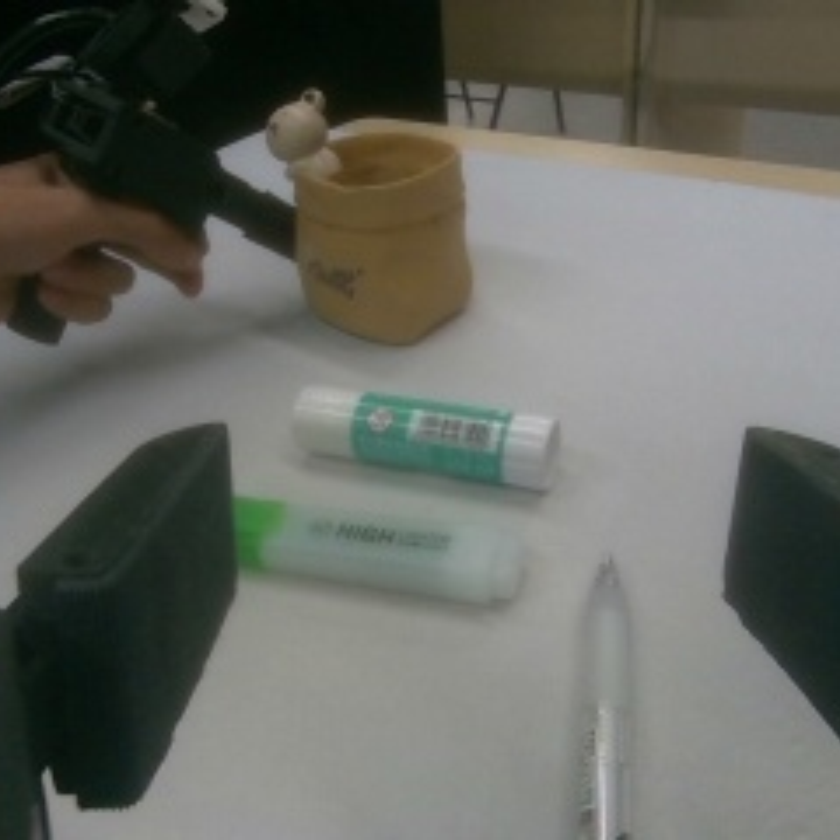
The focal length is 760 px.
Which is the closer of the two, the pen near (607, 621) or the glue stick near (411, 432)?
the pen
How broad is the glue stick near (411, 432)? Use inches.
1.0 inches
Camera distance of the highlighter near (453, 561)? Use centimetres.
22.5 centimetres
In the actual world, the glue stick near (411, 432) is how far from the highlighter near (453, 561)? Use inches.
2.3 inches
